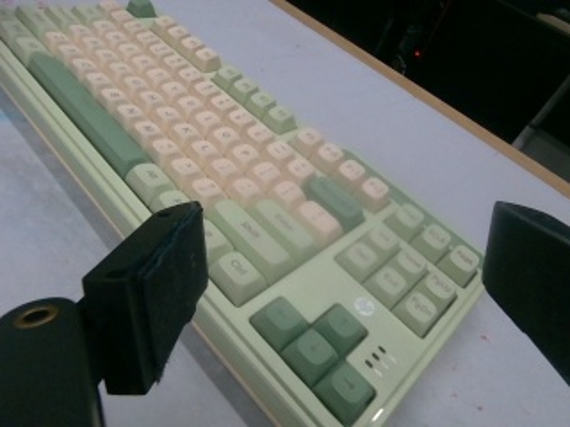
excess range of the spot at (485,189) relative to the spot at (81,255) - 15.5 centimetres
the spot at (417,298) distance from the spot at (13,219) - 20.0 centimetres
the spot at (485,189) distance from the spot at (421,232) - 16.8 centimetres
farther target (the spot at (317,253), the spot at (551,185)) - the spot at (551,185)
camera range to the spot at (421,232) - 22.2 centimetres
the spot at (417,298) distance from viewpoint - 18.5 centimetres
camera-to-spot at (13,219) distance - 19.7 centimetres
